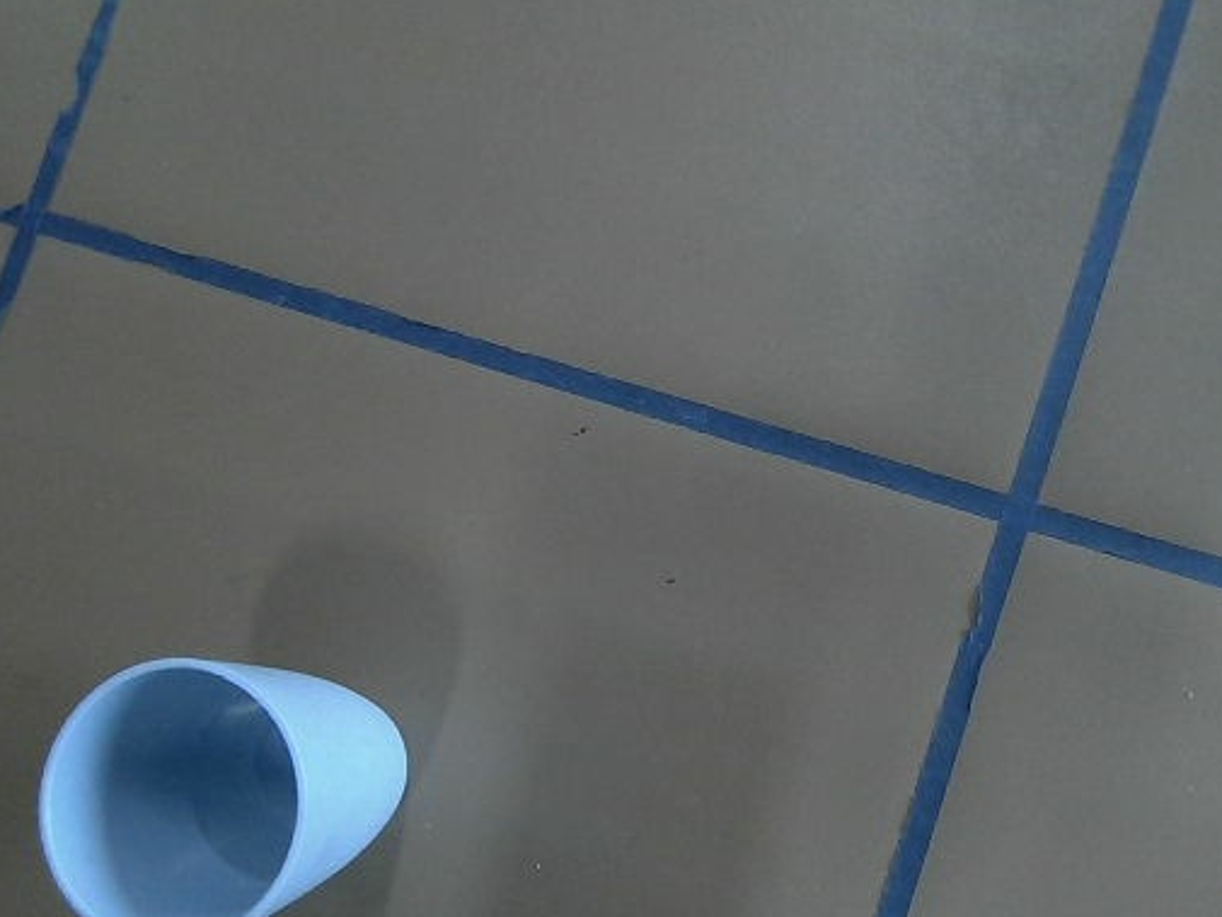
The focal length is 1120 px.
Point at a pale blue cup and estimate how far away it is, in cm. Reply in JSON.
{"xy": [194, 804], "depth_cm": 36.8}
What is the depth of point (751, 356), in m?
0.41
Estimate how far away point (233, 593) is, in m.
0.42
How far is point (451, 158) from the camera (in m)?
0.43
